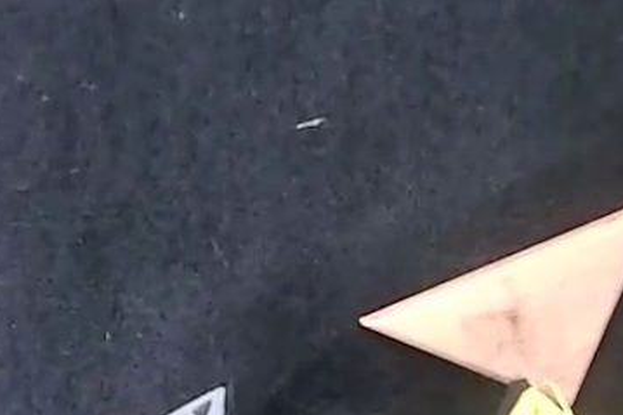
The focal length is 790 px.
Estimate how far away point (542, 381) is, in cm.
12.5
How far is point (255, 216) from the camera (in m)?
0.127
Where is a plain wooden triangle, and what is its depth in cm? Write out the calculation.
Location: (521, 313)
Endpoints: (507, 255), (568, 403)
Size in pixels = √((568 − 507)² + (403 − 255)²) = 160 px
Actual size ≈ 2.5 cm
Distance from the camera = focal length × actual size / size in pixels = 790 × 2.5 / 160 = 12.3 cm
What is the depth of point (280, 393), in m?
0.128
